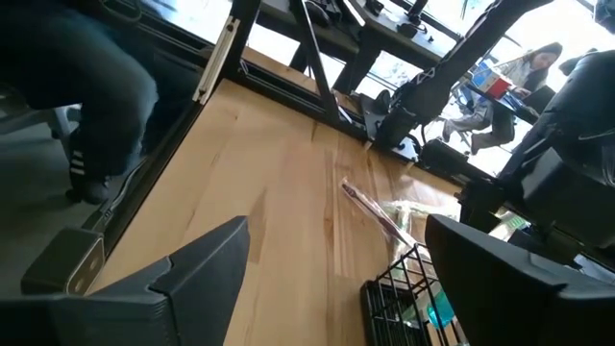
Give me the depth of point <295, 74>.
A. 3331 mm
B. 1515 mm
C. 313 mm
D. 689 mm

D

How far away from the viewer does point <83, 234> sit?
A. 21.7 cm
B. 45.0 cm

A

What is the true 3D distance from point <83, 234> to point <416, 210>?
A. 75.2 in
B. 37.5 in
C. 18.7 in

C

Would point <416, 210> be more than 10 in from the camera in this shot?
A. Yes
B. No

A

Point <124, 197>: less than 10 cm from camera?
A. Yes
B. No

B

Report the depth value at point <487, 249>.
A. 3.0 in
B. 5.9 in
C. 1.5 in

A

